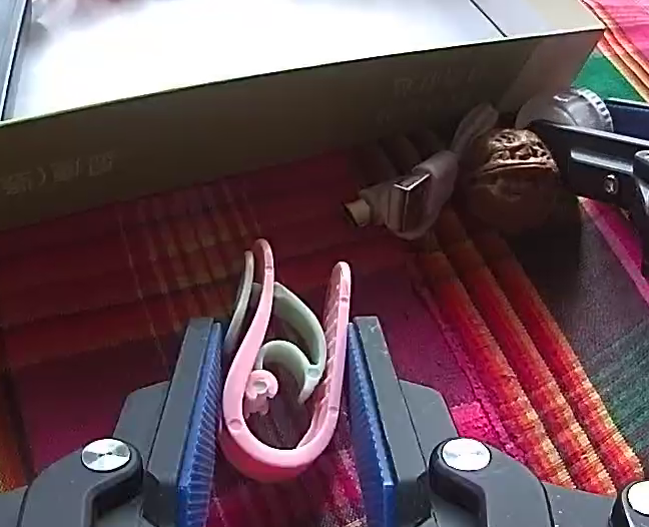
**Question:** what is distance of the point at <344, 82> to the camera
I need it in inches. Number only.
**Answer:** 5.6

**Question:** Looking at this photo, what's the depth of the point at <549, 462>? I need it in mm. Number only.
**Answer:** 135

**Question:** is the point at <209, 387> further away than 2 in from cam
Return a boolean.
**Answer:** true

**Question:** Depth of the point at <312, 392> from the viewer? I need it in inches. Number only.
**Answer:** 4.5

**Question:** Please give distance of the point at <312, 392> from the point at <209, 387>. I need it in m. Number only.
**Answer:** 0.024

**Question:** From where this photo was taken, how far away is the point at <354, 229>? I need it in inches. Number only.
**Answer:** 6.2

